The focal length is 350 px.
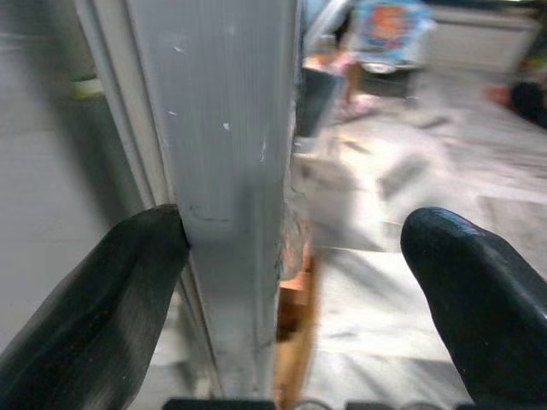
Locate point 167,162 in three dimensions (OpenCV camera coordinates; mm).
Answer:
(-25, -10, 82)

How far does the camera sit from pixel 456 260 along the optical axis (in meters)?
0.08

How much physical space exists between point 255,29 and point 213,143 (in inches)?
0.97

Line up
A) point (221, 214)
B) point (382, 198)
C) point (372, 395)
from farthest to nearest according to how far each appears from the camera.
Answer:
point (382, 198), point (372, 395), point (221, 214)

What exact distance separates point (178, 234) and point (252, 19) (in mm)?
55

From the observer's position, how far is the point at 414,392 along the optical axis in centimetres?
79.1

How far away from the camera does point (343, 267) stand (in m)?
1.00

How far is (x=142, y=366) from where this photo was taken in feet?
0.24

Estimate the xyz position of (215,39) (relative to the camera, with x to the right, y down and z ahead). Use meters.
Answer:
(-0.011, -0.030, 0.063)

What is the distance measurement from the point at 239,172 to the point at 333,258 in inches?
38.39

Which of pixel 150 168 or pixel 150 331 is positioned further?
pixel 150 168

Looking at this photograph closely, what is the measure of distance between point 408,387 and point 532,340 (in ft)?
2.86

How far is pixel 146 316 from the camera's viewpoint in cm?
7.4

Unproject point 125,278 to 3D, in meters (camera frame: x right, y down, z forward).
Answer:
(-0.028, 0.014, 0.065)

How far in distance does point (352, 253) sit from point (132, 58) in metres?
1.01

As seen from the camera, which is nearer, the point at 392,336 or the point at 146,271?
the point at 146,271

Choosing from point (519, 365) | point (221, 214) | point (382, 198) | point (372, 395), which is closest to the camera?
point (519, 365)

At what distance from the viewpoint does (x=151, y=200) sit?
0.11m

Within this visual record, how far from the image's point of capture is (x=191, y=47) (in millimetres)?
63

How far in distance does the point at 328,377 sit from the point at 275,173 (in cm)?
83.6

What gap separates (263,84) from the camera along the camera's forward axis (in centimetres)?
7.0

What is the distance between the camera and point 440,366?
831 millimetres

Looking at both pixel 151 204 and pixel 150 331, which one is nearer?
pixel 150 331
